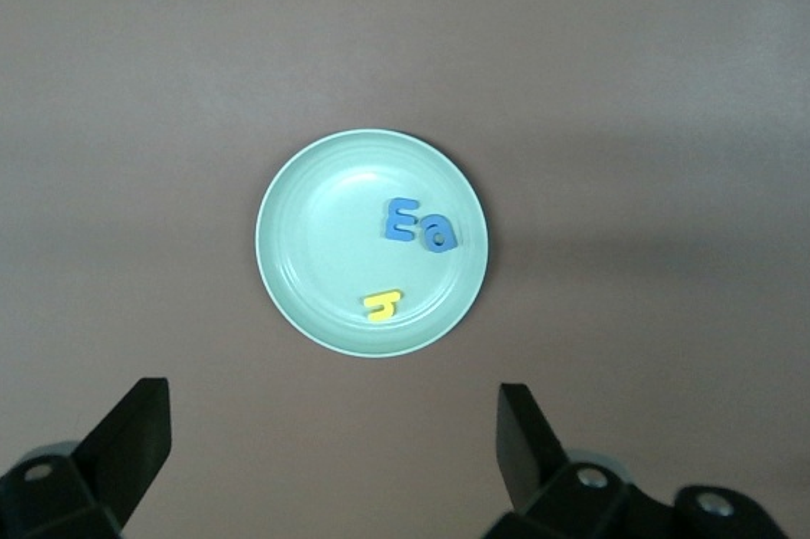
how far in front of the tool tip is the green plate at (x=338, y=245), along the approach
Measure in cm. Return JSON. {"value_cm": 33.9}
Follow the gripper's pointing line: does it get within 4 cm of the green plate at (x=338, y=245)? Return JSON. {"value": true}
